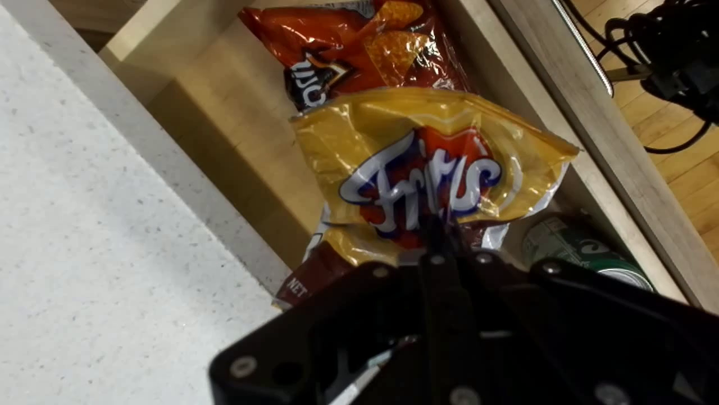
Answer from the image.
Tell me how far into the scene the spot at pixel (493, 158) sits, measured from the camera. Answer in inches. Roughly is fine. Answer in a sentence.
The camera sees the spot at pixel (493, 158) at a depth of 6 inches.
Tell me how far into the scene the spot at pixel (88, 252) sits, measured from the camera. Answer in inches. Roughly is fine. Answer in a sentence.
The camera sees the spot at pixel (88, 252) at a depth of 9 inches.
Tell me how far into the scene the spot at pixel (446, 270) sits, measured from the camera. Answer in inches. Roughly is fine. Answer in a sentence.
The camera sees the spot at pixel (446, 270) at a depth of 5 inches.
